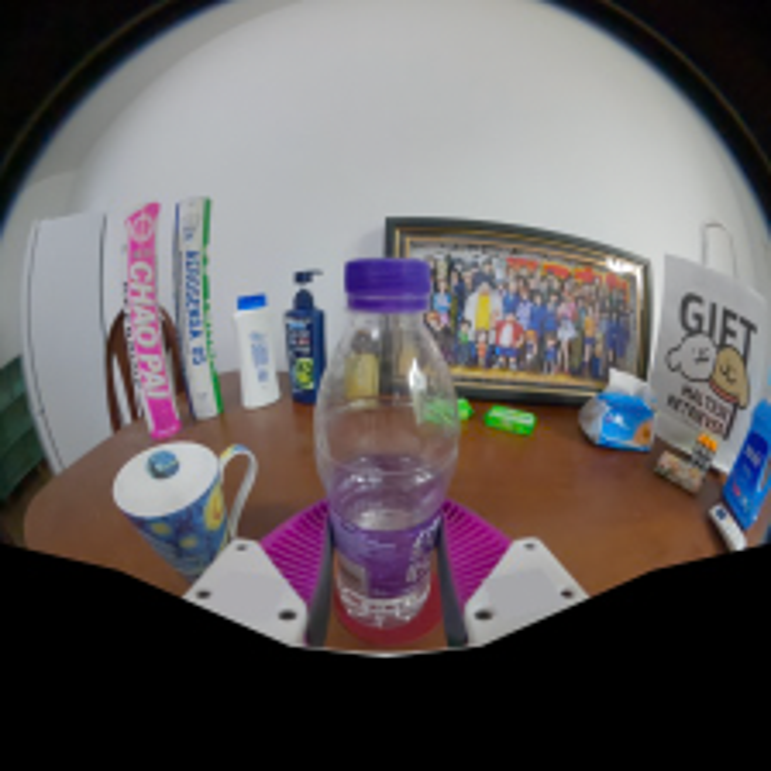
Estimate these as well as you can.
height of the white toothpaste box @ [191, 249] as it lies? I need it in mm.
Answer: 371 millimetres
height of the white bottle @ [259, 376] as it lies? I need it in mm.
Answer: 191 millimetres
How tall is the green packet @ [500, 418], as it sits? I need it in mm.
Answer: 24 millimetres
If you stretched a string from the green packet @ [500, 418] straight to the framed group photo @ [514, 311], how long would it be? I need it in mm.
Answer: 215 millimetres
